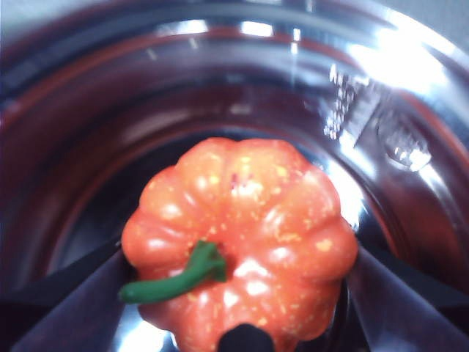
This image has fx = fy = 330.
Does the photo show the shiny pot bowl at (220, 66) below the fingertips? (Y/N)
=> N.
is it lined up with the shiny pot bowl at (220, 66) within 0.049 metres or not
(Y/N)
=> N.
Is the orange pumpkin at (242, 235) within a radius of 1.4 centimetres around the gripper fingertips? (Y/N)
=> N.
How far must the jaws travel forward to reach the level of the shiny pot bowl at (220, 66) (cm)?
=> 5.1
